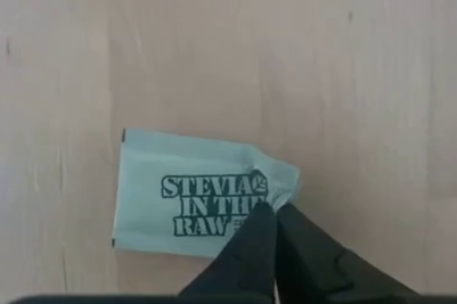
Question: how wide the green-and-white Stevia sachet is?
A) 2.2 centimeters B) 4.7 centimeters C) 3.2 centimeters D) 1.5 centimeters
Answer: C

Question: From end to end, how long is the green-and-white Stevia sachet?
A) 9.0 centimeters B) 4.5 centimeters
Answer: B

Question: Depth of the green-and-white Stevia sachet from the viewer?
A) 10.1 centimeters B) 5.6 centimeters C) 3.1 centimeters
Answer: A

